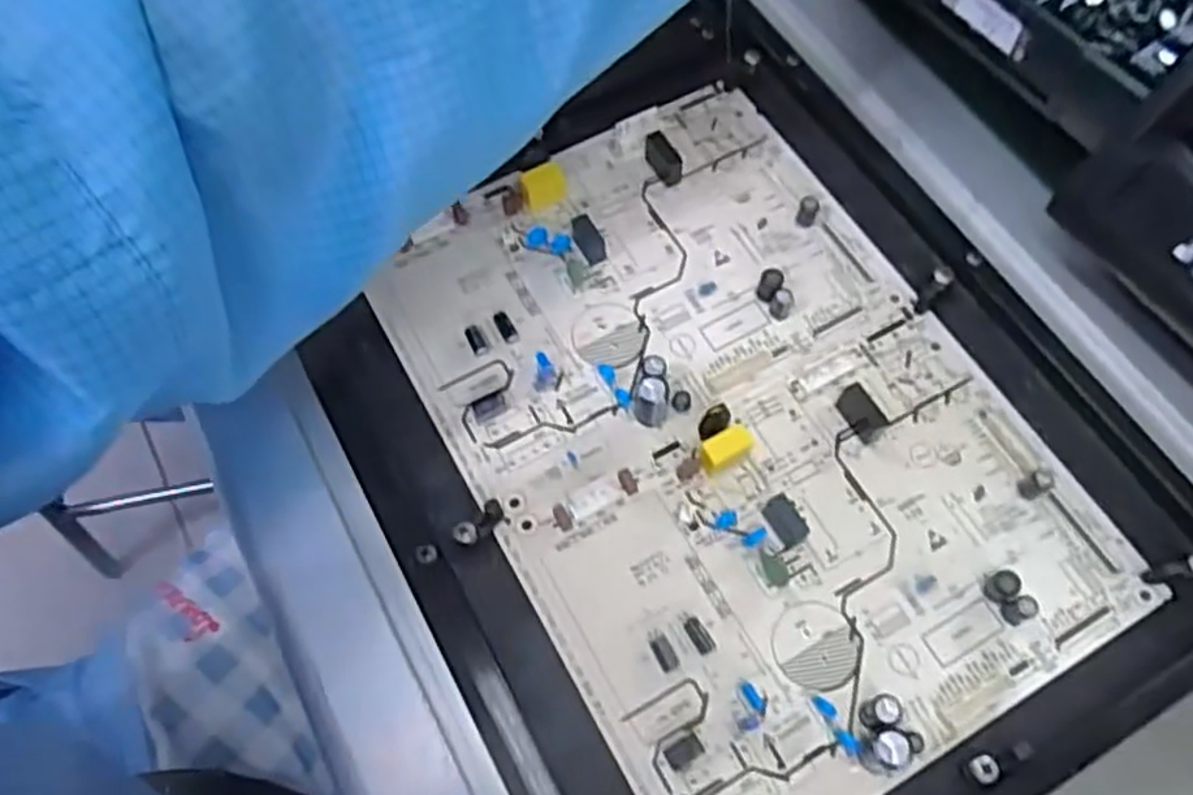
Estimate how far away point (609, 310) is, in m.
0.35
